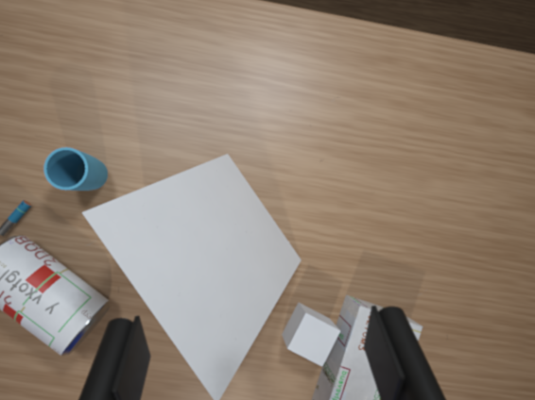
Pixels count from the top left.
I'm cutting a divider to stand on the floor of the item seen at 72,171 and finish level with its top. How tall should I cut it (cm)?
6.2 centimeters
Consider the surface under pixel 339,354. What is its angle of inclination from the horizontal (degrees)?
89°
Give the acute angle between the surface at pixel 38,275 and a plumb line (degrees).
46°
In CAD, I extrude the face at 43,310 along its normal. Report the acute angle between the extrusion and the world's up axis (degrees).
6°
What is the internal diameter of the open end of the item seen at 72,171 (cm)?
3.6 centimeters
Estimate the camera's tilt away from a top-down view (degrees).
6°
